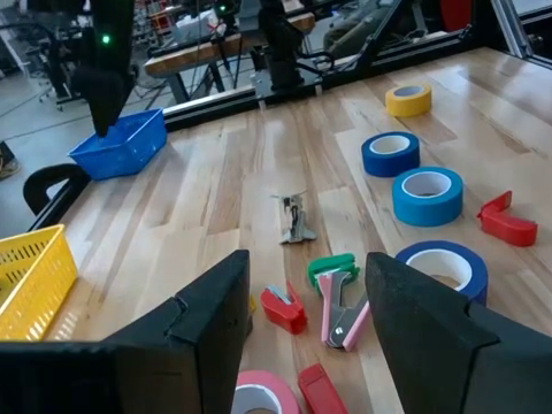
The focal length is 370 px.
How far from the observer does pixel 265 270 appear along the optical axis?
33.4cm

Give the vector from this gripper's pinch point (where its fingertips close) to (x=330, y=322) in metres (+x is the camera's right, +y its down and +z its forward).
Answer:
(0.027, 0.059, 0.146)

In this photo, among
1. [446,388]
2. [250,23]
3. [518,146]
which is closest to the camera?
[446,388]

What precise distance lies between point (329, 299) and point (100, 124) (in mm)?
427

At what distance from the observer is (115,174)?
602 mm

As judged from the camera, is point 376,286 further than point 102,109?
No

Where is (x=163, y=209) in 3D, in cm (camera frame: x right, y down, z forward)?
(-14.4, 0.4, 47.9)

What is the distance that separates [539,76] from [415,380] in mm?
596

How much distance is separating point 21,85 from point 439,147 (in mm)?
5883

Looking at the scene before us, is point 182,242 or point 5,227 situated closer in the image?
point 182,242

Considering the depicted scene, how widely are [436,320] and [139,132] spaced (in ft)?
1.97

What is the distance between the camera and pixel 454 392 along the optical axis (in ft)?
0.21

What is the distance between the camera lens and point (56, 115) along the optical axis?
4.70 meters

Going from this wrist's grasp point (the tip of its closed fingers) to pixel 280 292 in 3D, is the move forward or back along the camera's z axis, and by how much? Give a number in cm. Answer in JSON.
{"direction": "forward", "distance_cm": 17.9}

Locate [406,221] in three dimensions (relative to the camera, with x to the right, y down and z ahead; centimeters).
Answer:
(11.9, 1.3, 33.8)

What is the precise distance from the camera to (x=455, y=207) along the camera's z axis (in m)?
0.32

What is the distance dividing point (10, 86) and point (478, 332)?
6061 millimetres

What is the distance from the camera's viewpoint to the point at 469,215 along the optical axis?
0.33m

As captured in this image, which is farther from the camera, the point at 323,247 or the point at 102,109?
the point at 102,109

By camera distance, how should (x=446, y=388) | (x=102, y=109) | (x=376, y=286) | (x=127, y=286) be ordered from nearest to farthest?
1. (x=446, y=388)
2. (x=376, y=286)
3. (x=127, y=286)
4. (x=102, y=109)

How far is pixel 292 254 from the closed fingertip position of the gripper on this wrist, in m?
0.23

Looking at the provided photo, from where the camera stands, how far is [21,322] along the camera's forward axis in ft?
1.01

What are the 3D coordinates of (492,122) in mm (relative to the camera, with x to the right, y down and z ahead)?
(261, -102, 446)

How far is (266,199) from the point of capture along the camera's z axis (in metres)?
0.43

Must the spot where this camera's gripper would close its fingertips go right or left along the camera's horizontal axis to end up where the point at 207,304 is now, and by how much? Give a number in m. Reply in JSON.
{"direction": "left", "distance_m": 0.023}

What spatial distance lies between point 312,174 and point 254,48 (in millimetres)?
382

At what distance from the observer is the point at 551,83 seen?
0.49 m
